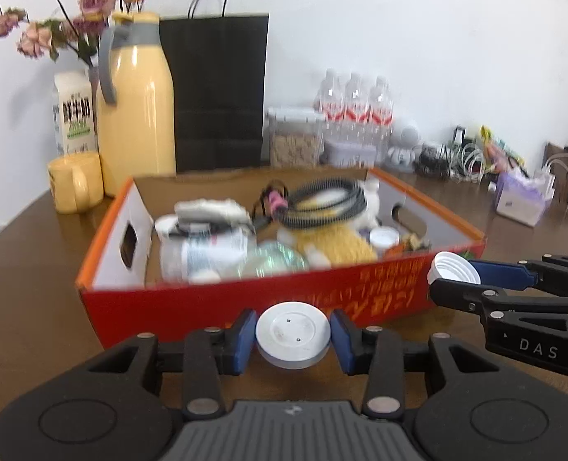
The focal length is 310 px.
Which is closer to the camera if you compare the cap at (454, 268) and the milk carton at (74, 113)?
the cap
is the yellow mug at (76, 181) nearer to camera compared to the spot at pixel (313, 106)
yes
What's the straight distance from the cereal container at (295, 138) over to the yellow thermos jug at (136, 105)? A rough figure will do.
about 12 inches
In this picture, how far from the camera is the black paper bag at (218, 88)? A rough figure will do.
about 22 inches
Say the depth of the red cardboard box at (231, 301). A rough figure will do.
about 7 inches
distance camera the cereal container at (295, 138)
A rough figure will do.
about 23 inches
